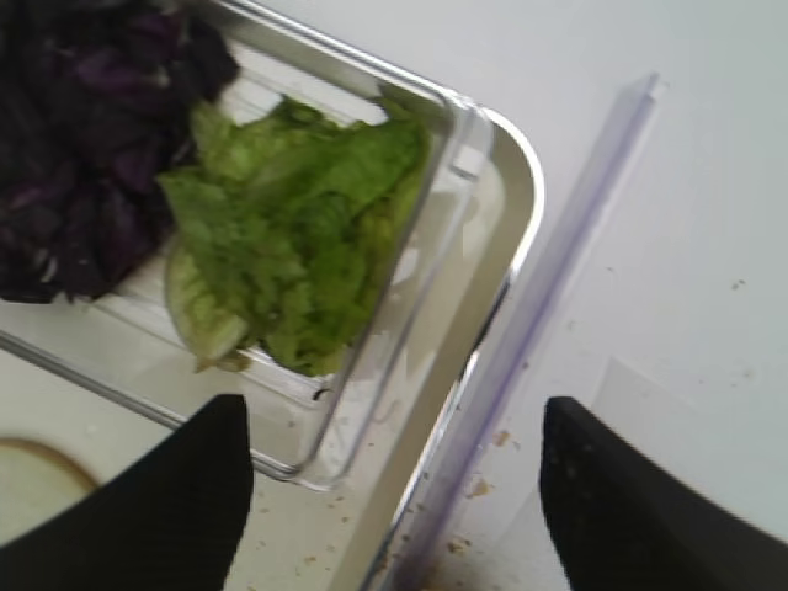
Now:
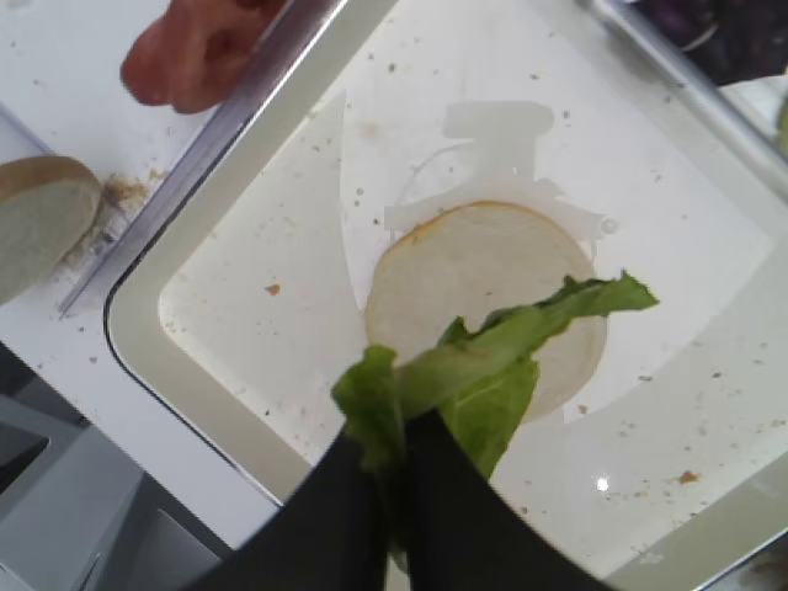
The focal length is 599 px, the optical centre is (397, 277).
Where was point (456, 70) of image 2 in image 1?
out of view
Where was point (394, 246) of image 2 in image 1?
out of view
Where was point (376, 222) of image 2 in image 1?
out of view
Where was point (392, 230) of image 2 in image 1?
out of view
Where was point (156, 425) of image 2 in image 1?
out of view
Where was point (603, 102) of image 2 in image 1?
[34, 333]
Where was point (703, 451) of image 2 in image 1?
out of view
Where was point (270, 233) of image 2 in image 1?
out of view
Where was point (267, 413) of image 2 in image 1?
out of view
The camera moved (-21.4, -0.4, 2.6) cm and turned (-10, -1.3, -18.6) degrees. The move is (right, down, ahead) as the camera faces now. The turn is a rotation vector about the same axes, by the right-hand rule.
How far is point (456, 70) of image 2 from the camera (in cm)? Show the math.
Same point in image 1: out of view, so can't triangulate
Estimated depth: about 23.0 cm
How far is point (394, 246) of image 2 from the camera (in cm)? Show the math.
Same point in image 1: out of view, so can't triangulate
Estimated depth: about 23.9 cm
